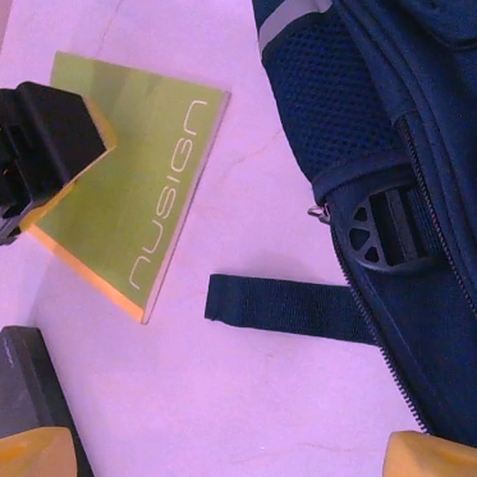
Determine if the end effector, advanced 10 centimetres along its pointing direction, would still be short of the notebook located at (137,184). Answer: yes
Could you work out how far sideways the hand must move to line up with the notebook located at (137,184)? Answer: left 6.1 centimetres
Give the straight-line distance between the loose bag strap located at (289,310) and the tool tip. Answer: 14.9 centimetres
